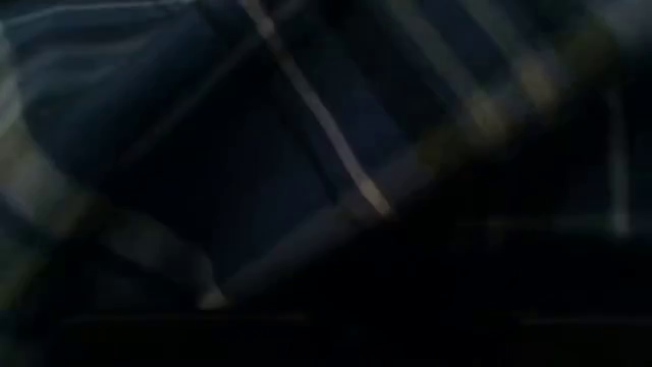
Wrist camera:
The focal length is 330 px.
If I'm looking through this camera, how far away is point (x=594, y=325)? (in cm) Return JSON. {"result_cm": 3}
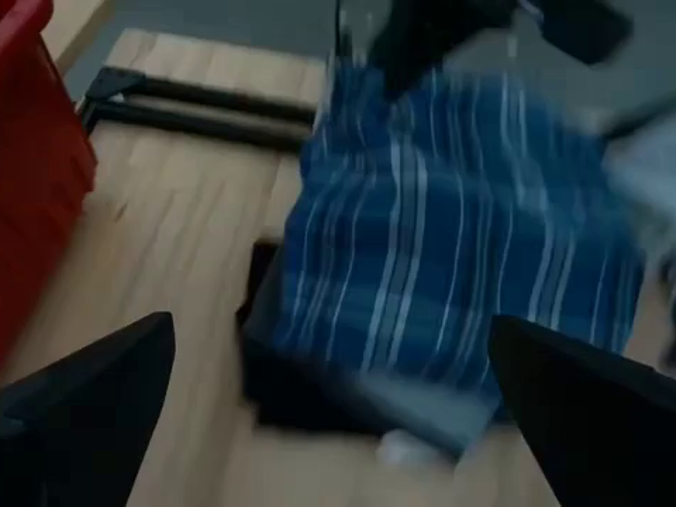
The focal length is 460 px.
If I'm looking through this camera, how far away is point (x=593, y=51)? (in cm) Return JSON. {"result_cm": 22}
